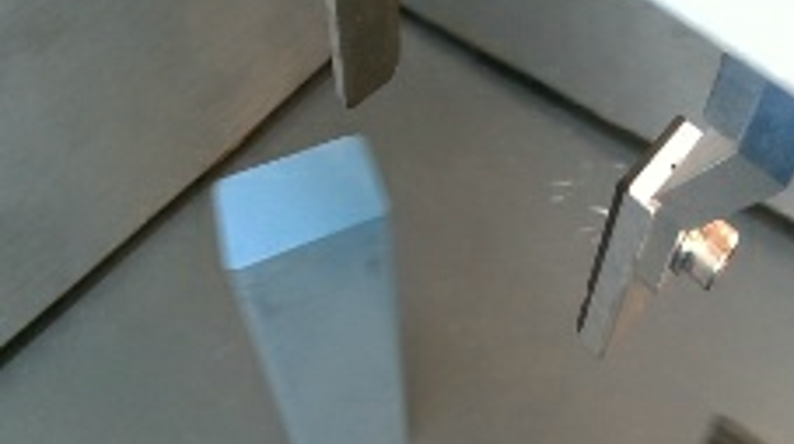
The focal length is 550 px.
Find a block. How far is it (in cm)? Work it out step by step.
Location: (302, 239)
Edge pixels: (254, 341), (392, 289)
Size in pixels = sqrt((392 - 254)^2 + (341 - 289)^2) = 147 px
Real size: about 3.9 cm
Distance = focal length * real size / size in pixels = 550 * 3.9 / 147 = 14.6 cm
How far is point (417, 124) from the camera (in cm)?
31.3
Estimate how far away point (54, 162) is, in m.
0.245
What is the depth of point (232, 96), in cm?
29.5
